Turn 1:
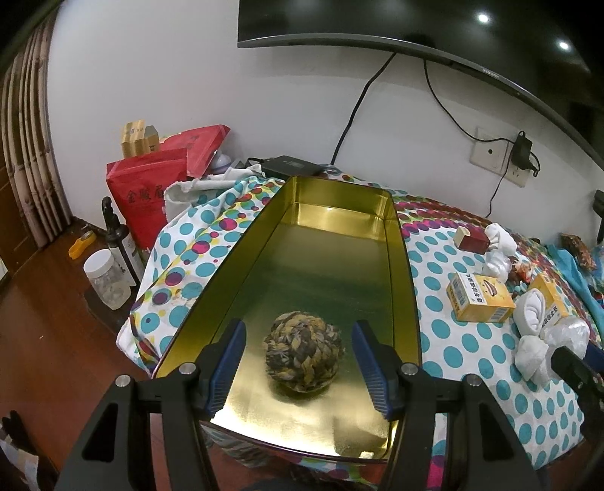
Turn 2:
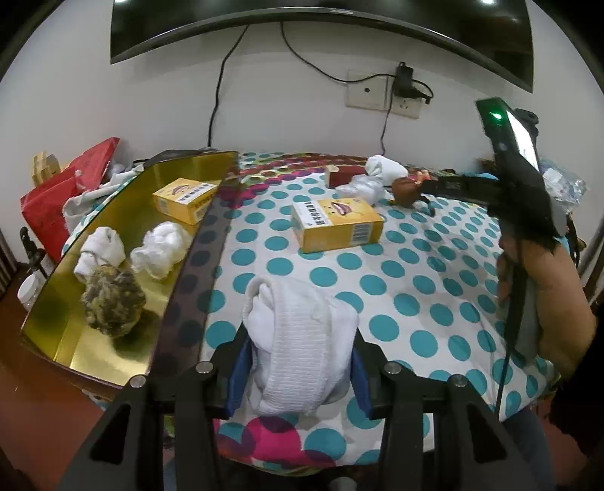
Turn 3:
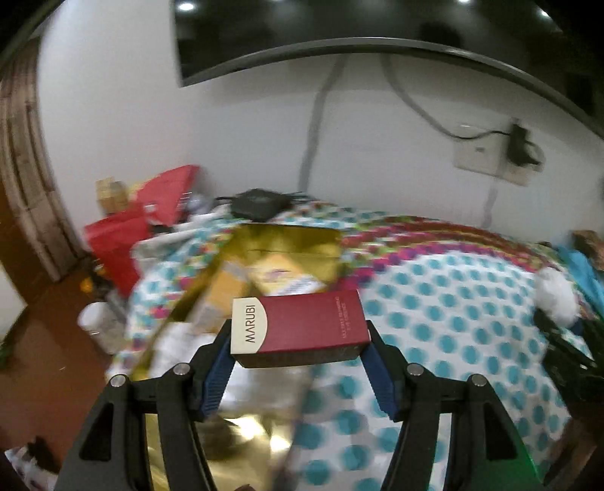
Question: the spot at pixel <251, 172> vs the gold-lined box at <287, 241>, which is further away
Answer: the spot at pixel <251, 172>

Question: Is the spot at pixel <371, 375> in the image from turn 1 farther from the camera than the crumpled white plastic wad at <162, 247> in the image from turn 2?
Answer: nope

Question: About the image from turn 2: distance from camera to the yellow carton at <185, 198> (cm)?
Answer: 24.2cm

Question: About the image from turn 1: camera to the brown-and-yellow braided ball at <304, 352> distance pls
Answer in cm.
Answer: 13.1cm

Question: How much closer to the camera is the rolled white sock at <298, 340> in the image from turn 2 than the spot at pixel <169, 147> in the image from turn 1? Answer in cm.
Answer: 39.1cm

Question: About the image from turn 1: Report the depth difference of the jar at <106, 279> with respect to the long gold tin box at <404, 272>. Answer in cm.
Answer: 13.4cm

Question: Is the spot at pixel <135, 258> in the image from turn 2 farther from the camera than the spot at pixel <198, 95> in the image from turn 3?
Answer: nope

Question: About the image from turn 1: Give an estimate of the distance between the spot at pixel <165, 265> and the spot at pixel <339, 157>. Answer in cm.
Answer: 42.7cm

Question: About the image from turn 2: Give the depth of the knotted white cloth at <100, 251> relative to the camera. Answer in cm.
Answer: 16.7cm

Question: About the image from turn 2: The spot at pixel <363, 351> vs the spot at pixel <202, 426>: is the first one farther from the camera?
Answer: yep

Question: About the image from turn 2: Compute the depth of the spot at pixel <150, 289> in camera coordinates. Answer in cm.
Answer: 18.5cm

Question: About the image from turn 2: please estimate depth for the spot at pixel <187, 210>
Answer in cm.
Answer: 23.9cm

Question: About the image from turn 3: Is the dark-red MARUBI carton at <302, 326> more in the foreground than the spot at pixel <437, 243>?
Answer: yep

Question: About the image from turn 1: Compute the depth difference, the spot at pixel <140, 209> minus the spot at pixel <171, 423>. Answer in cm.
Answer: 30.8cm

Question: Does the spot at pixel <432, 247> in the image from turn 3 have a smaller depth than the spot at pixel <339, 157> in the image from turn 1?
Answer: yep

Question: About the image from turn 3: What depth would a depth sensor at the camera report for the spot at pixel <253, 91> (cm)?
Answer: 37.6cm

